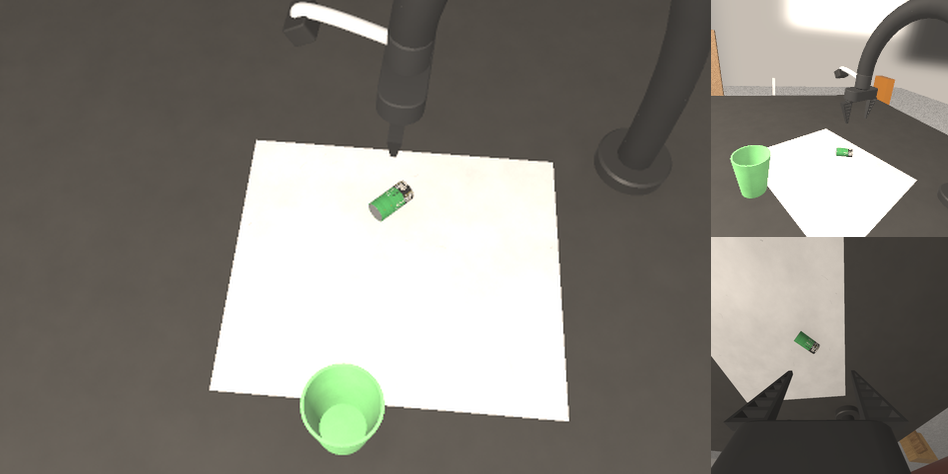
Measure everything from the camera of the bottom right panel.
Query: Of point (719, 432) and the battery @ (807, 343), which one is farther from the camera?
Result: point (719, 432)
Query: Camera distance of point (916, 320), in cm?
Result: ~22.3 cm
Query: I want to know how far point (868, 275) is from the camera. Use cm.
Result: ~18.2 cm
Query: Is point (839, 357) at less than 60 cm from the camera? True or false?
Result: true
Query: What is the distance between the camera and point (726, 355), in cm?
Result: ~25.8 cm
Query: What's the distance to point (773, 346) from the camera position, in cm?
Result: ~24.8 cm
